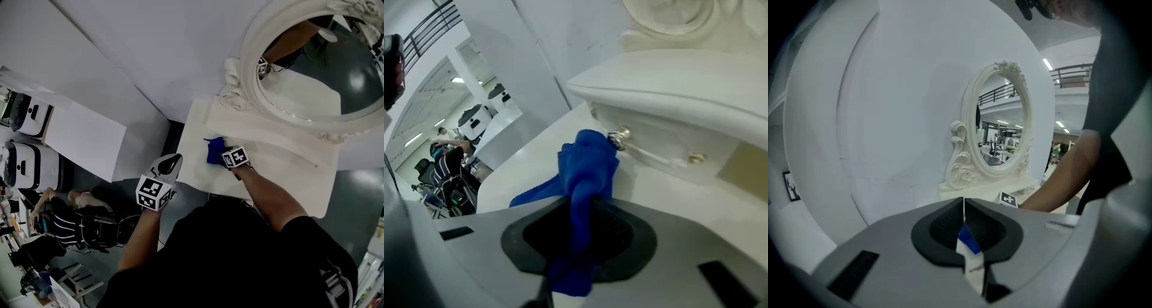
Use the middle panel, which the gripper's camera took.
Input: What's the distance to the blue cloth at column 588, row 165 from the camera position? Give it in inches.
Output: The blue cloth at column 588, row 165 sits about 4.0 inches away.
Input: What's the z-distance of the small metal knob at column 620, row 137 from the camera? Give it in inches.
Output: Approximately 4.0 inches.
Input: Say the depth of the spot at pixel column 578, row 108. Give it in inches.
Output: It's roughly 11.1 inches from the lens.
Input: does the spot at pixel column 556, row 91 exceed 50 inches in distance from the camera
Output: No.
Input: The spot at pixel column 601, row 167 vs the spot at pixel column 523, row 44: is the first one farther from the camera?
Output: No.
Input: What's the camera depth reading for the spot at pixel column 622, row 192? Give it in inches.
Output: Looks like 4.6 inches.
